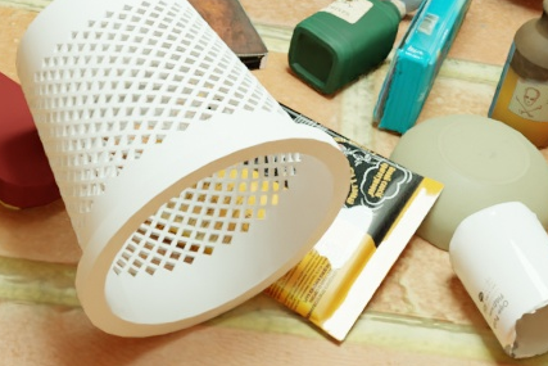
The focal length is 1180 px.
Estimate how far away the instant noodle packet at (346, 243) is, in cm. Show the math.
Edge pixels: (375, 152), (293, 312)
Real size ≈ 14.3 cm
Size in pixels = √((375 − 293)² + (312 − 152)²) = 180 px
Distance = focal length × real size ÷ size in pixels = 1180 × 14.3 ÷ 180 = 93.7 cm
